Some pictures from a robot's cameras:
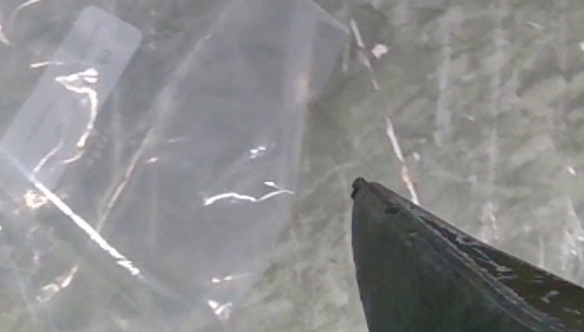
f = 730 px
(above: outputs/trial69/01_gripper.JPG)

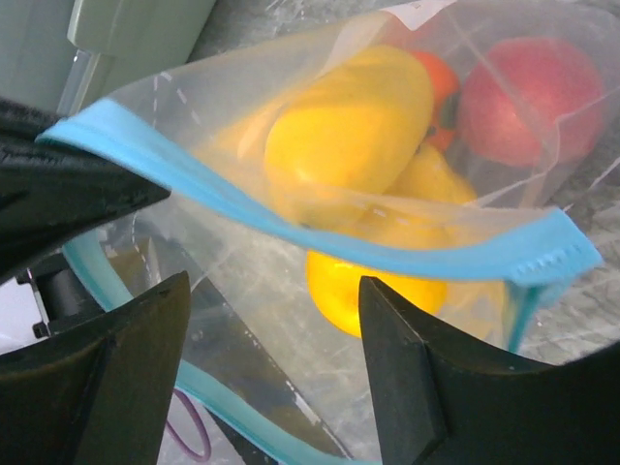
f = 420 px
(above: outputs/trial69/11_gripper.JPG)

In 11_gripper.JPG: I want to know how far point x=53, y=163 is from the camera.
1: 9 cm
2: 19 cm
1
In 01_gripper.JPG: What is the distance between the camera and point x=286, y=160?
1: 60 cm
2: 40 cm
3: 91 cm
2
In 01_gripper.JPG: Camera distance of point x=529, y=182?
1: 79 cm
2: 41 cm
2
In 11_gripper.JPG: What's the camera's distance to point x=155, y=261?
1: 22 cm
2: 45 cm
2
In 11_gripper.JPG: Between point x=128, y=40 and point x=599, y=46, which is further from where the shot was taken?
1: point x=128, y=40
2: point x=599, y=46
1
